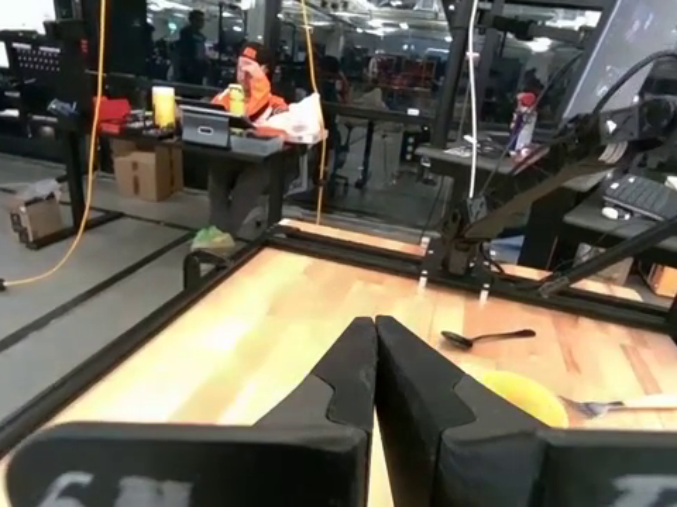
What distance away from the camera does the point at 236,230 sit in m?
2.671

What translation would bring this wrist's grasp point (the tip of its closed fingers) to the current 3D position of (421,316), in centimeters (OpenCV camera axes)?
(12.0, 7.8, 60.4)

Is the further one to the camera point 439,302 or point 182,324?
point 439,302

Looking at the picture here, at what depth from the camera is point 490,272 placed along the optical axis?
832mm

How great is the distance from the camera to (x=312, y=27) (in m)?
3.266

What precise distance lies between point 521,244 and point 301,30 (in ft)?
8.792

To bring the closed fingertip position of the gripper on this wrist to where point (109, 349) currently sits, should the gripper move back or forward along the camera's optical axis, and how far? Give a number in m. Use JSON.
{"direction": "forward", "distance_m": 0.410}

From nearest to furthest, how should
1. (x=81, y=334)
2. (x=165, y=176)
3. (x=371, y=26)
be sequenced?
(x=81, y=334) → (x=371, y=26) → (x=165, y=176)

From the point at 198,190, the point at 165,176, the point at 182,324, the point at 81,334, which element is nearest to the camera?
the point at 182,324

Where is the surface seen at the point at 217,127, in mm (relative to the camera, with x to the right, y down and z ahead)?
(-555, -579, 2086)

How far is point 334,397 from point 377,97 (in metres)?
3.535

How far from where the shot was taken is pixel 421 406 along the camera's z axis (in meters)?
0.068

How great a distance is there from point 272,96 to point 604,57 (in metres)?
1.792

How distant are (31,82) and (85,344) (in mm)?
1358

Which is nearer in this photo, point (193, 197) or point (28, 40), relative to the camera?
point (28, 40)

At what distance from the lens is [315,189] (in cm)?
330.2

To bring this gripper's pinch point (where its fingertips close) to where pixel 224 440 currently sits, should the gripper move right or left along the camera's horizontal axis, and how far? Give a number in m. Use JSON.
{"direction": "left", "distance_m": 0.017}

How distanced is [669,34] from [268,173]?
1735 mm

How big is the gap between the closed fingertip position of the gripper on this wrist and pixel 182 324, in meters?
0.550

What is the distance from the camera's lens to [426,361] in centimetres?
8.0

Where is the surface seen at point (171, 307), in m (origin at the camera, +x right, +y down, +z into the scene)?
(-0.229, 0.074, 0.618)

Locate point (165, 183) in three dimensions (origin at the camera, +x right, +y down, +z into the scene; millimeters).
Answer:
(-1356, -546, 3547)

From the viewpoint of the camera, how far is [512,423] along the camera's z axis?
0.197 feet

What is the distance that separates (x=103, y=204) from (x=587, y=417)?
3557 millimetres

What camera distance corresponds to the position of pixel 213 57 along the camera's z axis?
333.4 centimetres

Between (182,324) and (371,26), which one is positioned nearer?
(182,324)

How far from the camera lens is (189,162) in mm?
3654
